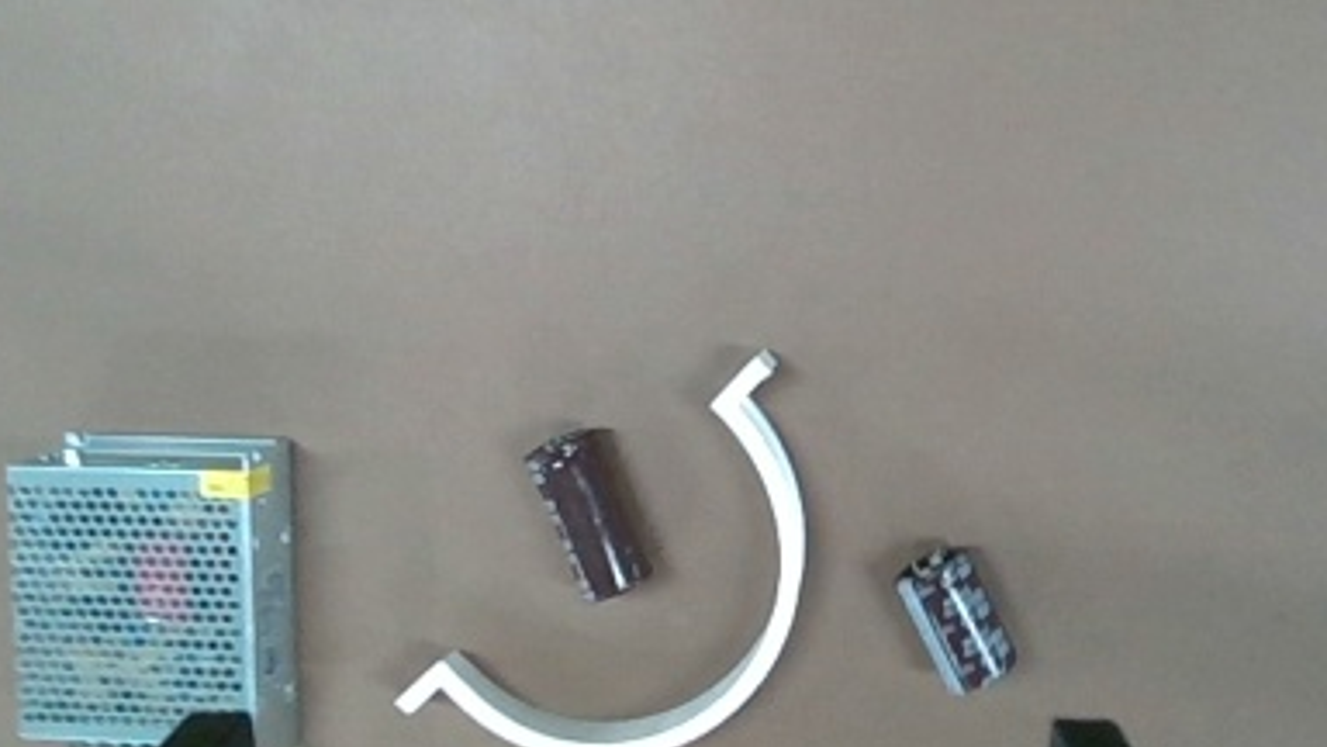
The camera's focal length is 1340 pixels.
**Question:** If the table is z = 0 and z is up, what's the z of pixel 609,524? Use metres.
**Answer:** 0.02 meters.

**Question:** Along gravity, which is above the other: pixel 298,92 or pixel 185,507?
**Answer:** Pixel 185,507.

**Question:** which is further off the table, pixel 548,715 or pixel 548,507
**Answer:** Pixel 548,507.

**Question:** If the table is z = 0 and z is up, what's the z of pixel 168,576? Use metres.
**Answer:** 0.04 meters.

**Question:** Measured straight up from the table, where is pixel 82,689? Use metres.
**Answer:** 0.03 meters.

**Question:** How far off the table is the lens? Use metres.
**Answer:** 0.51 meters.

